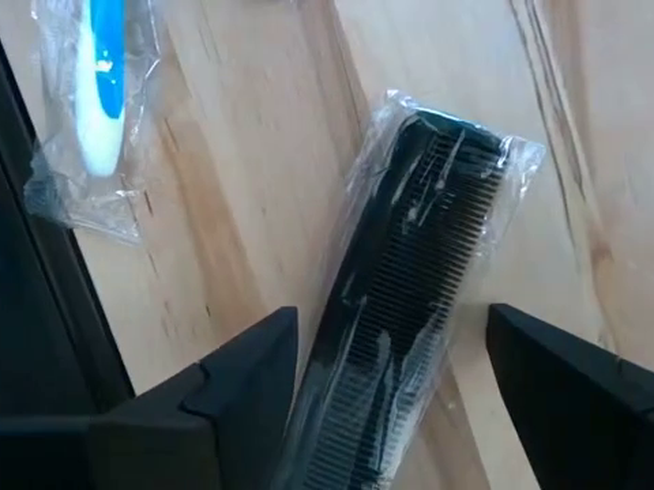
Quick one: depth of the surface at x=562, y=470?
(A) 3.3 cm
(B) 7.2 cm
(B) 7.2 cm
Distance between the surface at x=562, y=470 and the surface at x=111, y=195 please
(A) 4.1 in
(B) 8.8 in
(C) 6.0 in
(A) 4.1 in
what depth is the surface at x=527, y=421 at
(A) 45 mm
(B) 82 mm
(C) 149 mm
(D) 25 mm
(B) 82 mm
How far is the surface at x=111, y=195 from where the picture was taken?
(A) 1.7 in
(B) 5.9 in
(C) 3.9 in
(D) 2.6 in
(C) 3.9 in
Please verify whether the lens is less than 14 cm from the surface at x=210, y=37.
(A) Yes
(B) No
(A) Yes
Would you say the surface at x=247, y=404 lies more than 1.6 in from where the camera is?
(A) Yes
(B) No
(A) Yes
